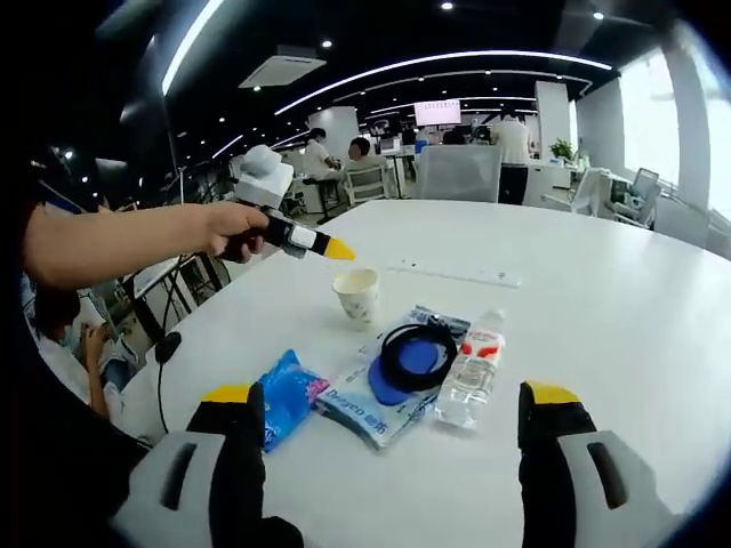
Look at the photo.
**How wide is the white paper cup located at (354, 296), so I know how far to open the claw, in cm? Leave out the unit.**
5.8

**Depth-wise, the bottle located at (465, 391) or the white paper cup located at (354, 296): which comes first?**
bottle

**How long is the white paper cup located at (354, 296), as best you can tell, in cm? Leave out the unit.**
9.1

